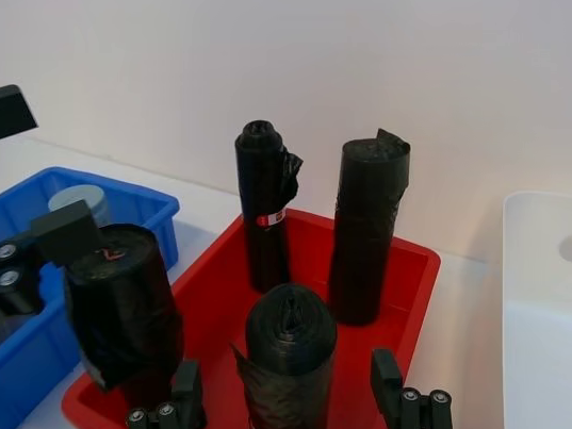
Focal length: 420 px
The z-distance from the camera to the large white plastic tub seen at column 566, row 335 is 357 mm.
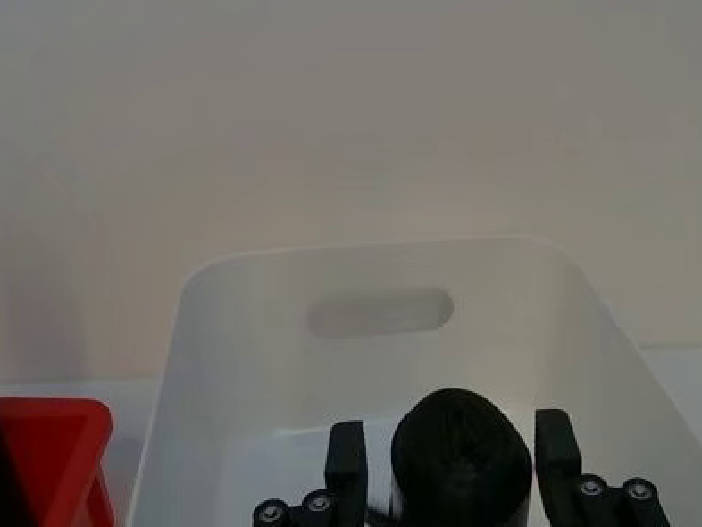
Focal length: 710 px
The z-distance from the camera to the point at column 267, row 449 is 402 mm.
